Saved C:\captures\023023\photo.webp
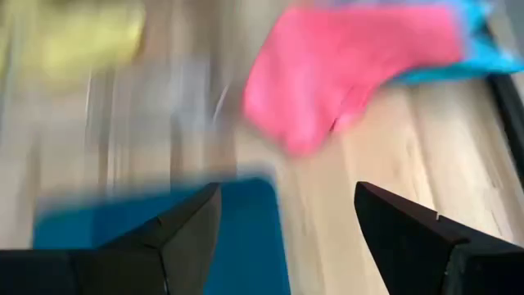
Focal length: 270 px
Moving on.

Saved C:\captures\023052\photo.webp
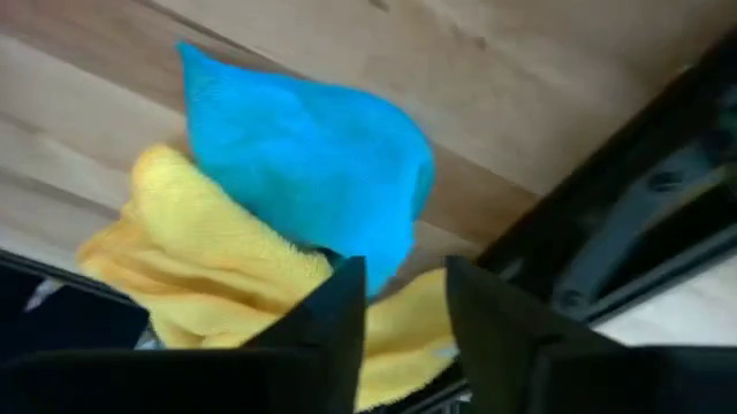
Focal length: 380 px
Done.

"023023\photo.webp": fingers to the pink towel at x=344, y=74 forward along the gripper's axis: 24.4 centimetres
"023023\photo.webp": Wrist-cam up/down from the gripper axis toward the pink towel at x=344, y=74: up
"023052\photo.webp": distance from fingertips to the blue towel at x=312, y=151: 7.9 centimetres
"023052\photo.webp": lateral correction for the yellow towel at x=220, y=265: left by 8.3 centimetres
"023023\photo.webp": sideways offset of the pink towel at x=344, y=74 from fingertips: right by 8.5 centimetres
